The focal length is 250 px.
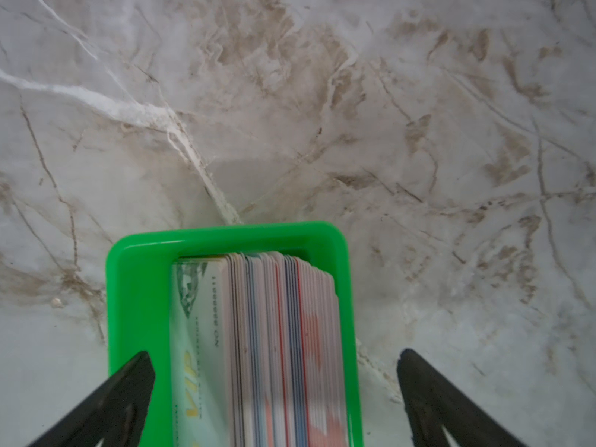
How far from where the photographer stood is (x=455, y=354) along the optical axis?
0.459 ft

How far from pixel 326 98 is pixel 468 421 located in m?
0.14

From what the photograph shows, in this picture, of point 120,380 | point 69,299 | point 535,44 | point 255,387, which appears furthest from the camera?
point 535,44

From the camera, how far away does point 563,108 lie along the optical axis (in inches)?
5.97

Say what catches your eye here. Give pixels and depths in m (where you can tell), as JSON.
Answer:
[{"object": "cards", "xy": [272, 348], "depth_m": 0.099}, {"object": "green tray", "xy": [136, 290]}]

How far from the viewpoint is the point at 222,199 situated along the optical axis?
5.42 inches

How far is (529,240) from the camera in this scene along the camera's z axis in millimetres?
146

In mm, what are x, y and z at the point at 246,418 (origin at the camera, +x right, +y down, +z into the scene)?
(-20, 70, 95)

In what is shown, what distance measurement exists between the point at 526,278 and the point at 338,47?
0.16 m

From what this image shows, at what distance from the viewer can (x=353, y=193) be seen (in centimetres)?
14.2

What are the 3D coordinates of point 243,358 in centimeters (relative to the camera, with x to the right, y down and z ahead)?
(-2.2, 4.9, 9.6)

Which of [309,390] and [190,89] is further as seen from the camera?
[190,89]

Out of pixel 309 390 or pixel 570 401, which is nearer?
pixel 309 390

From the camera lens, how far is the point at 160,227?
0.443 feet

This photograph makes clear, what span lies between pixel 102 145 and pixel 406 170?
174 millimetres

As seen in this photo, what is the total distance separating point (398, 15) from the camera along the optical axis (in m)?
0.15

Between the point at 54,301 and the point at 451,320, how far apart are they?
0.714ft

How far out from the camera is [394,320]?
0.14 metres
